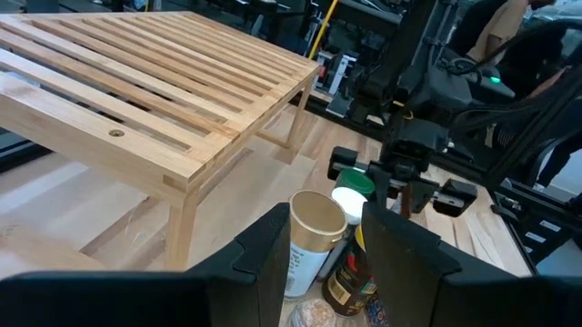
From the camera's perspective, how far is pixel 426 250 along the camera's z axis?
6.8cm

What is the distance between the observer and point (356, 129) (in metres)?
0.78

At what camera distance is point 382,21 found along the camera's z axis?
989mm

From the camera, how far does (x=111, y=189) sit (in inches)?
15.13

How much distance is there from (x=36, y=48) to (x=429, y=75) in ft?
1.36

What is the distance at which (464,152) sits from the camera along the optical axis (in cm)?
75.5

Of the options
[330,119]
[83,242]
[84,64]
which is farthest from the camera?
[330,119]

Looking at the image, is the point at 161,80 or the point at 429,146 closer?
the point at 161,80

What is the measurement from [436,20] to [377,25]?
618 millimetres

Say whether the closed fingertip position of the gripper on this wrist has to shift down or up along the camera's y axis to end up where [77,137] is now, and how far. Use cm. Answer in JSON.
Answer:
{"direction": "up", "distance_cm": 3.7}

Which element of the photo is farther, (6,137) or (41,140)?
(6,137)

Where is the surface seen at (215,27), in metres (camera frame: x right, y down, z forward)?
(-0.128, -0.227, 0.478)

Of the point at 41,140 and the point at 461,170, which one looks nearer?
the point at 41,140

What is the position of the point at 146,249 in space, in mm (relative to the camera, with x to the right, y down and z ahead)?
(-165, 93, 328)

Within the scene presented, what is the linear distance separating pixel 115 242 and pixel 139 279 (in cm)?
34.8

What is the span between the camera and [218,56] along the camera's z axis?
0.36 metres

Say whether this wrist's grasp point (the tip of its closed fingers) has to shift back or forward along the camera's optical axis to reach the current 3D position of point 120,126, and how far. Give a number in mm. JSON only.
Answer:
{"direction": "forward", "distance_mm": 82}

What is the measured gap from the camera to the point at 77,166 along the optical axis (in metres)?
0.40

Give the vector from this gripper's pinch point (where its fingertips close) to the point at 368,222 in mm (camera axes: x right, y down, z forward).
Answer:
(14, -1, -14)

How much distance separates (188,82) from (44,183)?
0.24m

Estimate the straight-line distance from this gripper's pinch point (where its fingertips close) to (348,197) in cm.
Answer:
23.1

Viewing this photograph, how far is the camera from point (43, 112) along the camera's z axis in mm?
180

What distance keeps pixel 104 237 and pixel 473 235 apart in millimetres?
560

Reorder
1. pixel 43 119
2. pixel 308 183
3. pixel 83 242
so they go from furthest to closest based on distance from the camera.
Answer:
pixel 308 183, pixel 83 242, pixel 43 119

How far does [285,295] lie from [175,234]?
0.582 feet

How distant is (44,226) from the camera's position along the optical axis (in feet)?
1.02

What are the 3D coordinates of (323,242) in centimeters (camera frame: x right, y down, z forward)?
(2.8, 7.1, 27.8)
